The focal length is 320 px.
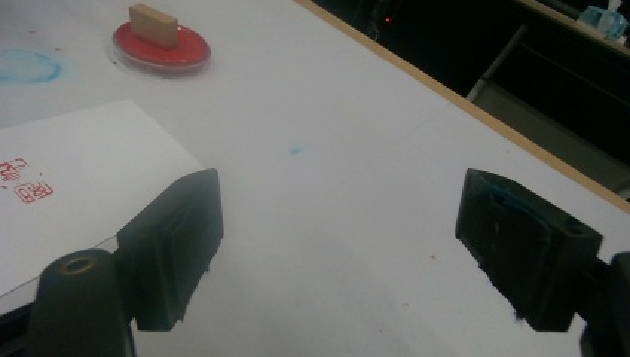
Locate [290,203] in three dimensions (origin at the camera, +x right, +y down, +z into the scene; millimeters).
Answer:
(-16, 17, 222)

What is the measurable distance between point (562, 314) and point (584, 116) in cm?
181.9

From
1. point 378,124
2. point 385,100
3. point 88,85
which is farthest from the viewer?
point 385,100

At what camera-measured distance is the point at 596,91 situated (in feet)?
4.504

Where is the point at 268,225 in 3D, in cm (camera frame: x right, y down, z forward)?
(-2.9, 3.0, 20.3)

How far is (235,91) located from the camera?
11.55 inches

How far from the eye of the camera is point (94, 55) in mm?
267

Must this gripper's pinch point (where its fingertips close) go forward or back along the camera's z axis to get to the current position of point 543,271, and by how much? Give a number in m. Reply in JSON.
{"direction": "back", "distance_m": 0.046}

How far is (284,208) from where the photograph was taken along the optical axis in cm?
21.6

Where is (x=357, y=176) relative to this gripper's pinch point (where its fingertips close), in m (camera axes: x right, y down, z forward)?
(0.026, -0.008, 0.151)

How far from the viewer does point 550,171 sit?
0.379 meters

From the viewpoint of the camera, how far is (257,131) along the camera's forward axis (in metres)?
0.264

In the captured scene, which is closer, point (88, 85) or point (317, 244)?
point (317, 244)

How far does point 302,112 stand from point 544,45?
5.088 ft

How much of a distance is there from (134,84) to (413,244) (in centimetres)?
24.9

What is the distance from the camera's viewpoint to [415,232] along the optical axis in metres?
0.239

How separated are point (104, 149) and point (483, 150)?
14.21 inches

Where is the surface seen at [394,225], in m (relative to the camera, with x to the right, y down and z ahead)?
(0.059, 0.035, 0.238)

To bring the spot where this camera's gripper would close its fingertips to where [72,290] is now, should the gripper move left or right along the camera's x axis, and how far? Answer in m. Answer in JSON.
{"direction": "left", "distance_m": 0.050}

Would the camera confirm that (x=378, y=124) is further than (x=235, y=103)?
Yes

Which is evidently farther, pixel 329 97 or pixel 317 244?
pixel 329 97

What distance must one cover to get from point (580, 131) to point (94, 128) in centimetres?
186.3

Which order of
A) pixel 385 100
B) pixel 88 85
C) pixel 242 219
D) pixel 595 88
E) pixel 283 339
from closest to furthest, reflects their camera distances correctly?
1. pixel 283 339
2. pixel 242 219
3. pixel 88 85
4. pixel 385 100
5. pixel 595 88

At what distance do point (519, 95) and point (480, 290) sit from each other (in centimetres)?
162.7

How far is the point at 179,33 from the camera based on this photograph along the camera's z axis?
304mm

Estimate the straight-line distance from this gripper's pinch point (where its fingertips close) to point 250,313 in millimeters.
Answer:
90

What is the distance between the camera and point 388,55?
525 mm
